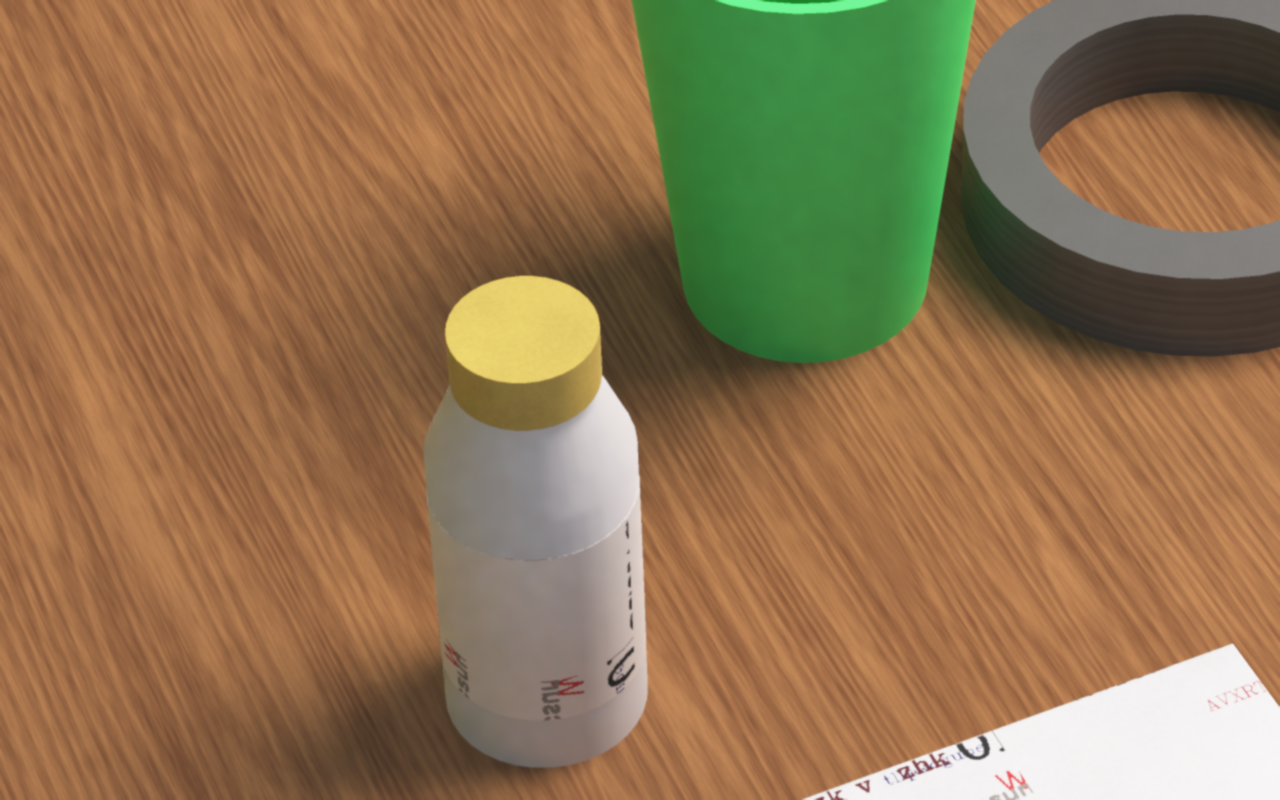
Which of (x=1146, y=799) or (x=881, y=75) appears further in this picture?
(x=881, y=75)

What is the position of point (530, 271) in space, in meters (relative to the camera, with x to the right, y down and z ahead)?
(-0.025, -0.030, 1.032)

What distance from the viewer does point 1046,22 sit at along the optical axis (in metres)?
1.052

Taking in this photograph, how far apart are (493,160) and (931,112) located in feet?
0.455

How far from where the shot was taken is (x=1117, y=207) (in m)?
1.041

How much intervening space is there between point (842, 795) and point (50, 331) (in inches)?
10.81

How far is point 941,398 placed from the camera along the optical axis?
0.998 metres

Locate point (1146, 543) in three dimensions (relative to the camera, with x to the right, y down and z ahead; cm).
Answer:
(11.0, 3.1, 96.5)

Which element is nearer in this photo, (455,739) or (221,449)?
(455,739)

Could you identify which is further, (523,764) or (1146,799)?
(523,764)

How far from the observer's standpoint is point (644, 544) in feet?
3.179

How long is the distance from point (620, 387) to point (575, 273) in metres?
0.039

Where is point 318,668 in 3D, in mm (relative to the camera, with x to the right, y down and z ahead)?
(-68, 57, 946)

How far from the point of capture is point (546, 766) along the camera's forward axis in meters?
0.924

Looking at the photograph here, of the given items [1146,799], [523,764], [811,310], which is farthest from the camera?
[811,310]

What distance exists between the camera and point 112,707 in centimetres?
94.0

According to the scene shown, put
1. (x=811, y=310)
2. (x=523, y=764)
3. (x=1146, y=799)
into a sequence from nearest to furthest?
(x=1146, y=799) < (x=523, y=764) < (x=811, y=310)

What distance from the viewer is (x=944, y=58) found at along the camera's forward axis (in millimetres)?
951

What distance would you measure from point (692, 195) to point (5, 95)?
0.196 meters

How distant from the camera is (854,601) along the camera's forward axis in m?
0.955

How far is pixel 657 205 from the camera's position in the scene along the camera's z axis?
41.21 inches

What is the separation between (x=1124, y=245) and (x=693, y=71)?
0.377ft
